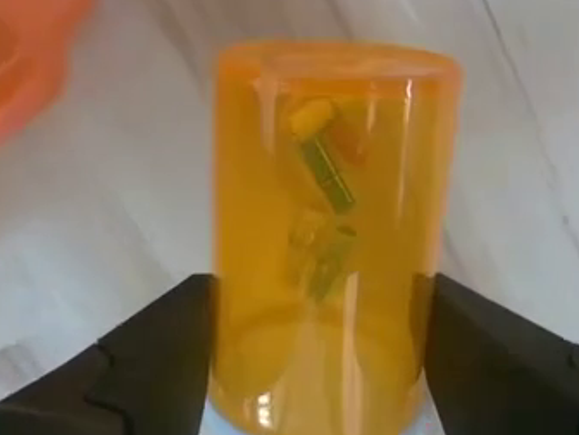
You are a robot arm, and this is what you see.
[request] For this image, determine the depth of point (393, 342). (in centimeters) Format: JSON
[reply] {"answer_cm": 9}
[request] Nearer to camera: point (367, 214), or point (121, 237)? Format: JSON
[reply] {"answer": "point (367, 214)"}
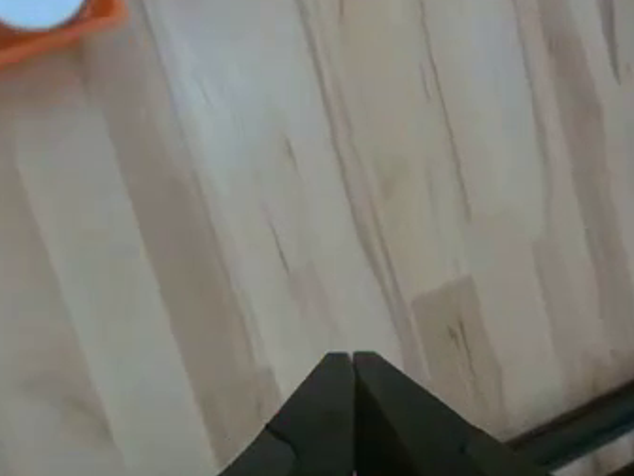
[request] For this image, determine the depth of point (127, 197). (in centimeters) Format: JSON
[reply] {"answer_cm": 30}
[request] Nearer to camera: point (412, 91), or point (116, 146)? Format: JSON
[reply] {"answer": "point (116, 146)"}
